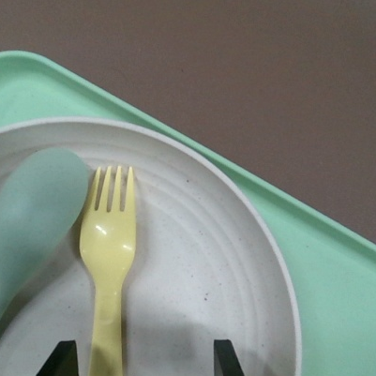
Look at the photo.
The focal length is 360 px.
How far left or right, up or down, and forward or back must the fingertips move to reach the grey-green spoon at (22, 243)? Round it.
left: 5 centimetres, up: 5 centimetres, back: 1 centimetre
